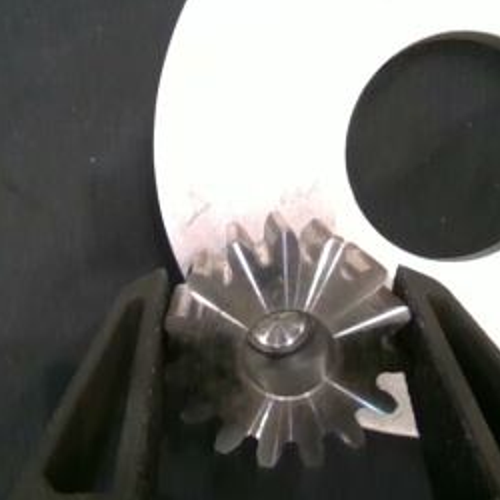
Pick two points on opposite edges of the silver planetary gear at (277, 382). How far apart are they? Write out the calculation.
Real span ≈ 4.1 cm
Opposite edges: (265, 465), (300, 234)
Apparent span = √((300 - 265)² + (465 - 234)²) = 234 px
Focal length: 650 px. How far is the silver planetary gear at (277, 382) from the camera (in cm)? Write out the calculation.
Distance from the camera = focal length × real span / apparent span = 650 × 4.1 / 234 = 11.4 cm
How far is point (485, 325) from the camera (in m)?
0.152
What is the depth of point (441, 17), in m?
0.138
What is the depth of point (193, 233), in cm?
14.7
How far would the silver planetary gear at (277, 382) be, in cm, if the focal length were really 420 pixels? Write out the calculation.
Distance from the camera = focal length × real span / apparent span = 420 × 4.1 / 234 = 7.4 cm
